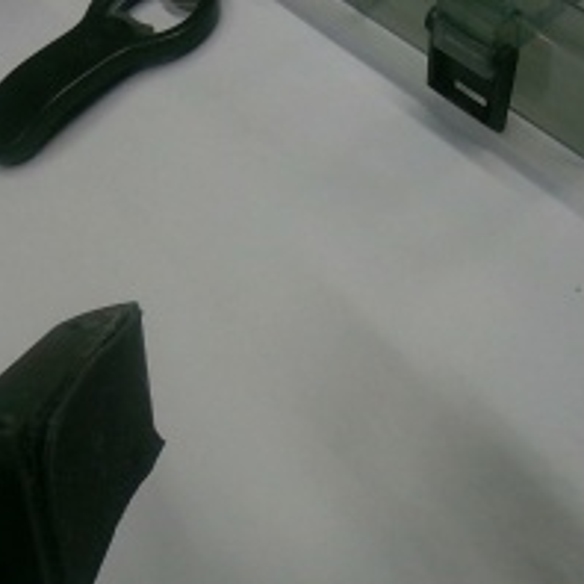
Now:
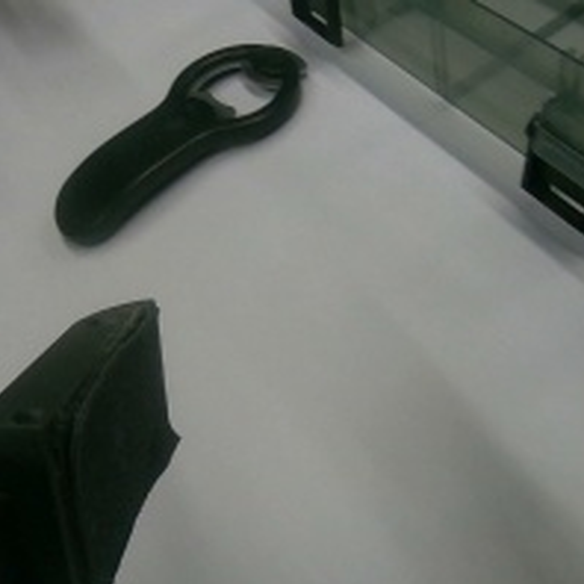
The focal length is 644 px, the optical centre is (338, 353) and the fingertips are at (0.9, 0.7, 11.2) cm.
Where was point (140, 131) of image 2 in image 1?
[57, 50]
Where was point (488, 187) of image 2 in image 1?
[396, 88]
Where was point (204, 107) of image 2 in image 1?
[122, 26]
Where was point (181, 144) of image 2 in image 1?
[98, 61]
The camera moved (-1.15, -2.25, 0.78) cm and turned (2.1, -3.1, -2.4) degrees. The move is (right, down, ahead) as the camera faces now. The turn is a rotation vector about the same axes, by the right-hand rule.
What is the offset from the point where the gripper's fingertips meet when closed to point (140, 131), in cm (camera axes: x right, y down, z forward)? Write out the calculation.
In image 1: (57, 50)
Lens distortion: small
Without the rotation = (57, 50) rotated by (-2.1, 3.1, 2.4) degrees = (114, 74)
Disparity in y = 74 − 131 = -57 px
Pixels from centre = 74 − 353 = -279 px
Depth = (focal length × move down − pixels from centre × move ahead) ÷ disparity = (644 × (-2.25) − (-279) × 0.78) ÷ (-57) = (-1449 − (-217.62)) ÷ (-57) = -1231.38 ÷ (-57) = 21.6 cm
Right of the camera = (x − centre x) × depth ÷ focal length = (140 − 338) × 21.6 ÷ 644 = -6.6 cm
Down from the camera = (y − centre y) × depth ÷ focal length = (131 − 353) × 21.6 ÷ 644 = -7.4 cm
From the fingertips = (right, down, depth) − fingertips = (-6.6, -7.4, 21.6) − (0.9, 0.7, 11.2) = (-7.5, -8.1, 10.4) cm
Between the fingers? no
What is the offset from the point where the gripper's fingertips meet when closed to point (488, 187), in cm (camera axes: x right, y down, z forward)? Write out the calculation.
In image 1: (396, 88)
Lens distortion: small
Without the rotation = (396, 88) rotated by (-2.1, 3.1, 2.4) degrees = (441, 117)
Disparity in y = 117 − 187 = -70 px
Pixels from centre = 117 − 353 = -236 px
Depth = (focal length × move down − pixels from centre × move ahead) ÷ disparity = (644 × (-2.25) − (-236) × 0.78) ÷ (-70) = (-1449 − (-184.08)) ÷ (-70) = -1264.92 ÷ (-70) = 18.1 cm
Right of the camera = (x − centre x) × depth ÷ focal length = (488 − 338) × 18.1 ÷ 644 = 4.2 cm
Down from the camera = (y − centre y) × depth ÷ focal length = (187 − 353) × 18.1 ÷ 644 = -4.7 cm
From the fingertips = (right, down, depth) − fingertips = (4.2, -4.7, 18.1) − (0.9, 0.7, 11.2) = (3.3, -5.4, 6.9) cm
Between the fingers? no
